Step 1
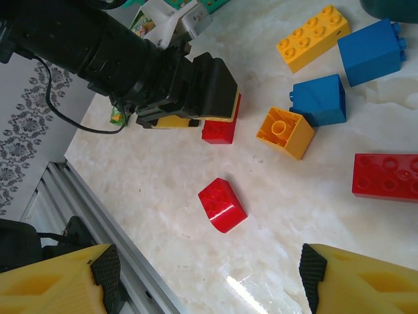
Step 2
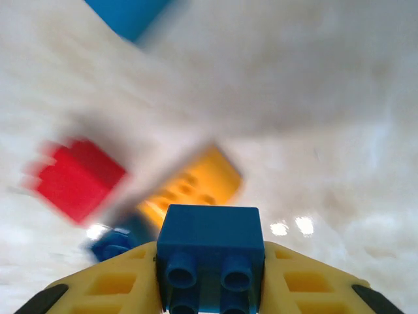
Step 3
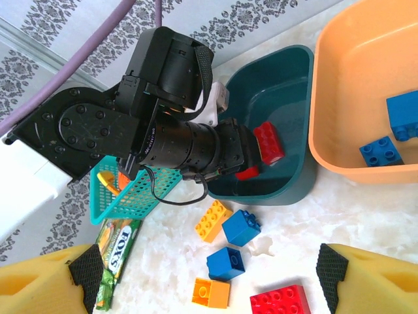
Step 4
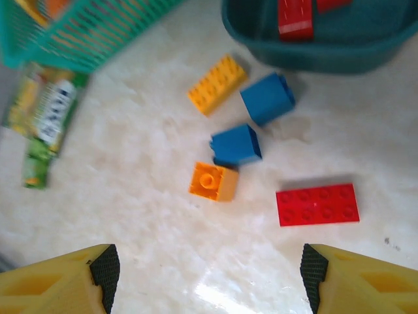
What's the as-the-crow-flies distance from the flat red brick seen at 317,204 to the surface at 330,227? They're about 30mm apart.
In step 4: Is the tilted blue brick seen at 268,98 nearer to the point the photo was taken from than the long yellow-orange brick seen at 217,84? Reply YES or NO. YES.
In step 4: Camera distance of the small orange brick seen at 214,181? That's 238mm.
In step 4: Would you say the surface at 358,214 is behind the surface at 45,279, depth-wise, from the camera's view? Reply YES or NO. YES.
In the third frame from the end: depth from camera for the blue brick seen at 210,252 The camera is 76mm from the blue brick seen at 210,252.
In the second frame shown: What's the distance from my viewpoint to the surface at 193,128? Roughly 160mm from the viewpoint.
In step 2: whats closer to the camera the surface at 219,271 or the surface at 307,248 The surface at 219,271, it seems.
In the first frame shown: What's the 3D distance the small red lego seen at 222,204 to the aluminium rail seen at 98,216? Just about 261mm.
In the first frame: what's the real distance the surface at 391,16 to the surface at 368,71 I get 54mm.
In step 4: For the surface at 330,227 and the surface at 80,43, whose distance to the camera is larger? It would be the surface at 80,43.
